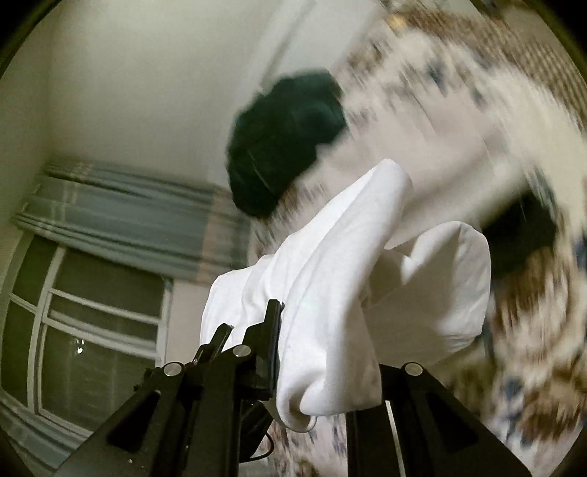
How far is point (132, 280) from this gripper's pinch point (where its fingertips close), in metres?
1.99

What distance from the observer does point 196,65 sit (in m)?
0.87

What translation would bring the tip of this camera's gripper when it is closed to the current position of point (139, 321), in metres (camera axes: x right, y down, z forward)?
(-1.229, 0.548, 1.343)

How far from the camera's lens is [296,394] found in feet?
0.23

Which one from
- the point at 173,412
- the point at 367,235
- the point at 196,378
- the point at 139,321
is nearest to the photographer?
the point at 173,412

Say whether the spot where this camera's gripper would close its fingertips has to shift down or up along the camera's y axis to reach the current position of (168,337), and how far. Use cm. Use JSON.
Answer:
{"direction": "down", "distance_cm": 65.9}

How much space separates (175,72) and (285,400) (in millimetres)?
1522

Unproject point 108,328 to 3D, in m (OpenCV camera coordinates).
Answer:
(-1.496, 0.644, 1.322)

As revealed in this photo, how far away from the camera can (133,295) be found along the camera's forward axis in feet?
5.01

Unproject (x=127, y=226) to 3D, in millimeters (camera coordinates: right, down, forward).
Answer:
(-1438, -203, 1598)

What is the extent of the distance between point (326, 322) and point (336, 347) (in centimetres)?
1.0

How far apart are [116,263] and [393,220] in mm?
2147

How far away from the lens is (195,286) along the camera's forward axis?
68.89 inches

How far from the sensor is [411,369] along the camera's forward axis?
0.06 m

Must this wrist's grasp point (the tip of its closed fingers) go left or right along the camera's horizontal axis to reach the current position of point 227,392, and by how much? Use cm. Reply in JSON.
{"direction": "left", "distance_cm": 2.0}

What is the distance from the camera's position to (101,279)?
1.44 m

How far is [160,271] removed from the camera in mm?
1615

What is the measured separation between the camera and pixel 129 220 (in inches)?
63.86

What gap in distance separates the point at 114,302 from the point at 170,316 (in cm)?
54.0

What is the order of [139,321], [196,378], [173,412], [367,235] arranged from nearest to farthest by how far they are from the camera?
[173,412]
[196,378]
[367,235]
[139,321]

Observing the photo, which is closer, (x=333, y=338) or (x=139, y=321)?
(x=333, y=338)

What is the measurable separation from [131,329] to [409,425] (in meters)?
2.00

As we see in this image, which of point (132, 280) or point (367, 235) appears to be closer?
point (367, 235)

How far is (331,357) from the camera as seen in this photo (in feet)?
0.22

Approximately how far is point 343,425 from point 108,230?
2.15m

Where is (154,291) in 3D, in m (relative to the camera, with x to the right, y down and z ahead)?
(-1.134, 0.351, 1.615)

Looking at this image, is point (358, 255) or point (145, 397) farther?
point (358, 255)
